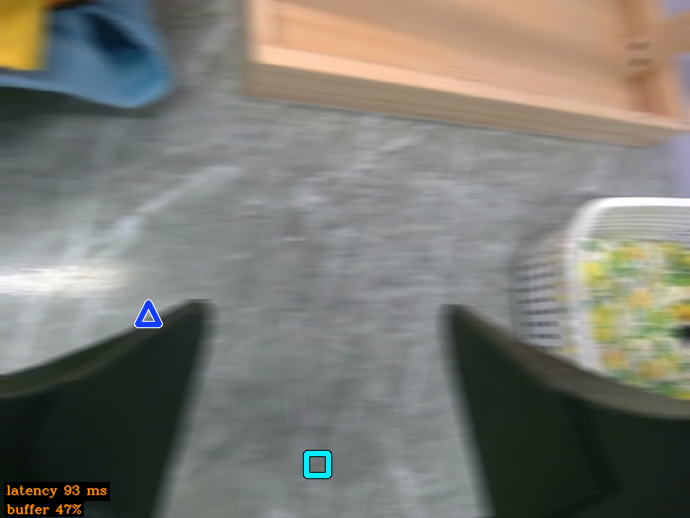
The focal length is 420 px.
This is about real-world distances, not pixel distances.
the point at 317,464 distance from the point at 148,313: 16.9 cm.
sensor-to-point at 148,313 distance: 28.8 cm.
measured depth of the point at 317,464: 32.1 cm.
